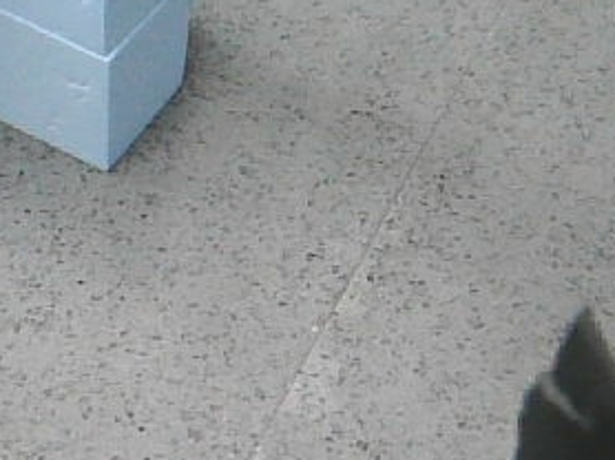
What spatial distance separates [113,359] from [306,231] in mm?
90

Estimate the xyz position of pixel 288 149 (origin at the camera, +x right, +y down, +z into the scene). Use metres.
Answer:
(-0.007, -0.032, 0.431)

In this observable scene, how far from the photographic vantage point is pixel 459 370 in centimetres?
38.1

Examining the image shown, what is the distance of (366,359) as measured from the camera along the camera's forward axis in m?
0.377

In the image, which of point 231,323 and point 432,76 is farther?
point 432,76

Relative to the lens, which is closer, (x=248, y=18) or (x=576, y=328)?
(x=576, y=328)

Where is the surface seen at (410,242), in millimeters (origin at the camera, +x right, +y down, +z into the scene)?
(38, 4, 412)

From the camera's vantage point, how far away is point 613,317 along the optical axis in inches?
15.98

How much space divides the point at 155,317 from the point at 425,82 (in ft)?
0.547

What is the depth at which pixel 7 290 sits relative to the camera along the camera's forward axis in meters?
0.369

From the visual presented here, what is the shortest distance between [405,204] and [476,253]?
32mm

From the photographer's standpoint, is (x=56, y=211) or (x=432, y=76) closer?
(x=56, y=211)

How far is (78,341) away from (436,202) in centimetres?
14.9

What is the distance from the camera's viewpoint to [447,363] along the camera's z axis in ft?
1.253

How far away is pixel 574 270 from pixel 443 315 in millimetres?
56

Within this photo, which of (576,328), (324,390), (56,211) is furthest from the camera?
(56,211)

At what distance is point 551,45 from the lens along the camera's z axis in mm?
495

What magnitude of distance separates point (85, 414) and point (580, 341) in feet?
0.850

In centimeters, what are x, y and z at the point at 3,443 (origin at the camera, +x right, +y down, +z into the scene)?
(-9.5, 6.7, 33.5)

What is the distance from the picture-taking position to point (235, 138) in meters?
0.431

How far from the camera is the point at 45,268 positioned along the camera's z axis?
37.7 centimetres

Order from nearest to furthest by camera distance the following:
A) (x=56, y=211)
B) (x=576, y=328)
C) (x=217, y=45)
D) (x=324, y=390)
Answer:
(x=576, y=328)
(x=324, y=390)
(x=56, y=211)
(x=217, y=45)

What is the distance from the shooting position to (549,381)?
11.8 centimetres
